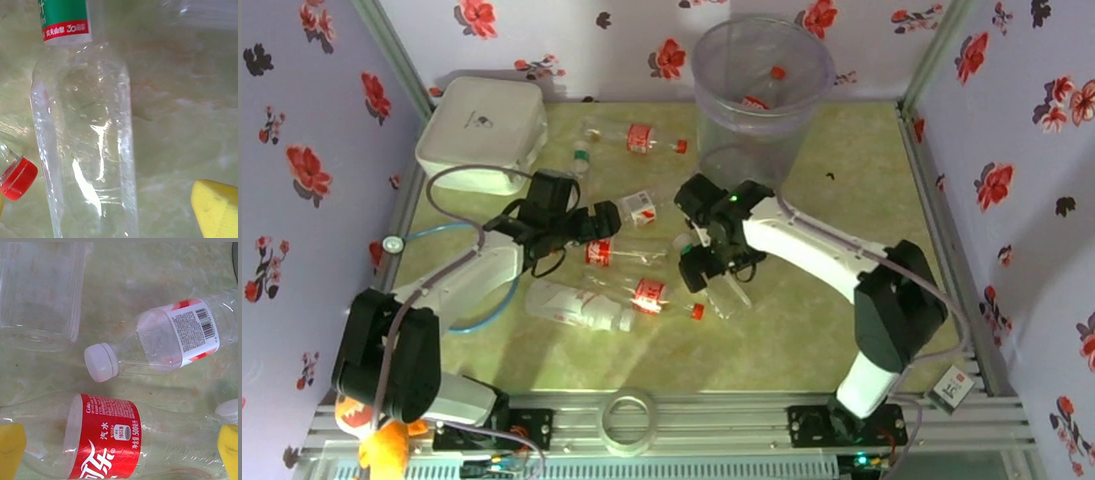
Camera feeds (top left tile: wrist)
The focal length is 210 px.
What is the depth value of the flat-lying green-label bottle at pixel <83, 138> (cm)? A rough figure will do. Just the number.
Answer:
18
